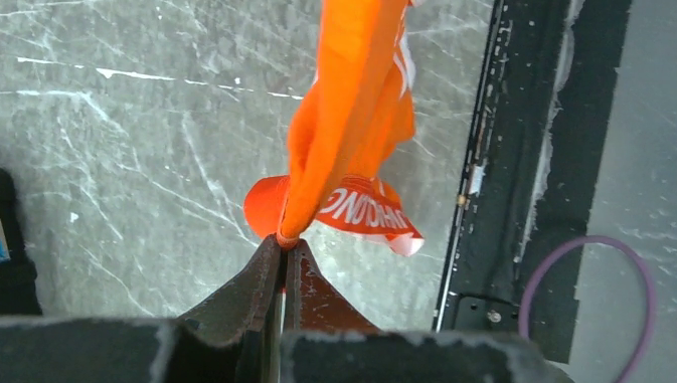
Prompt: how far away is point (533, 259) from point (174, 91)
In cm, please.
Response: ~42.7 cm.

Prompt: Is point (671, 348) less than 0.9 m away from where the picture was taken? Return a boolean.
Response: True

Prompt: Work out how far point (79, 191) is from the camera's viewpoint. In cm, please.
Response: ~49.9 cm.

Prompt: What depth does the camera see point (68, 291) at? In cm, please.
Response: ~50.2 cm.

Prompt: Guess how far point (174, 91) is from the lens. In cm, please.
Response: ~48.7 cm.

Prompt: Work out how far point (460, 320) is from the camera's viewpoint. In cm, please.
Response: ~45.0 cm.

